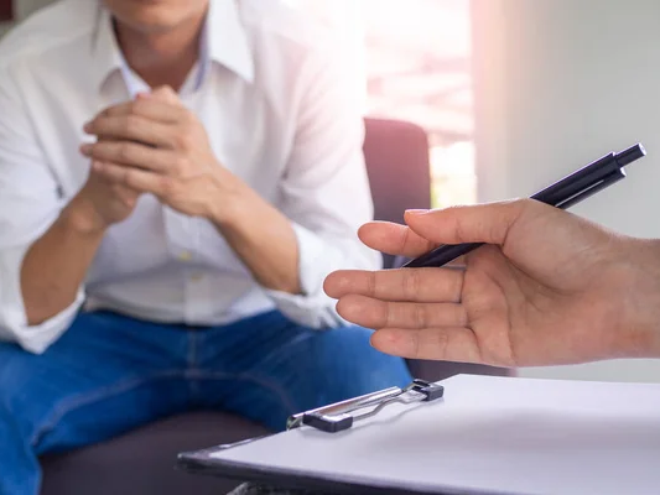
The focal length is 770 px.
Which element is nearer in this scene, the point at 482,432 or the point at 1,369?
the point at 482,432

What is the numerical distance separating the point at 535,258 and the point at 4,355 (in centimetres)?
55

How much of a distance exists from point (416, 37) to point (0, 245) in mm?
646

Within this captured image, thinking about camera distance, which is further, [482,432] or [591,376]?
[591,376]

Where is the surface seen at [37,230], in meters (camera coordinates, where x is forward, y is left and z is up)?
(0.88, 0.34, 0.02)

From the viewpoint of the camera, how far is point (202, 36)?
0.94 meters

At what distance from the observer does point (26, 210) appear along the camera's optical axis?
2.87 ft

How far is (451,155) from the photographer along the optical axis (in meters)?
1.11

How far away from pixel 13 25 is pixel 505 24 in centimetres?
97

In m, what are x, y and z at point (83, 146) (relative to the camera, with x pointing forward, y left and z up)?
(0.75, 0.24, 0.10)

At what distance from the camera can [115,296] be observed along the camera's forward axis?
2.96ft

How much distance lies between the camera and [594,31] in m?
0.99

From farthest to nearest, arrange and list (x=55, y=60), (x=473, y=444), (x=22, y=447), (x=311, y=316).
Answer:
(x=55, y=60)
(x=311, y=316)
(x=22, y=447)
(x=473, y=444)

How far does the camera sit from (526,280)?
441 mm

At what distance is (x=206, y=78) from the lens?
36.8 inches

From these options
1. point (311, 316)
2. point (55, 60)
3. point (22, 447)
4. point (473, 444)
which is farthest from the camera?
point (55, 60)

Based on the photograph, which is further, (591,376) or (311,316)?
(591,376)

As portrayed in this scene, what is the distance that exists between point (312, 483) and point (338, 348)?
1.62 feet

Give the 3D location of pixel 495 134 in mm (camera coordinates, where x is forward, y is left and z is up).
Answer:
(1080, -233, 159)

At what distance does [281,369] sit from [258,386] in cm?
4

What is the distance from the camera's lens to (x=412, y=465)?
25 centimetres

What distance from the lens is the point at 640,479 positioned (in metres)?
0.24

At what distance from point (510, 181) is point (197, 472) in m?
0.88
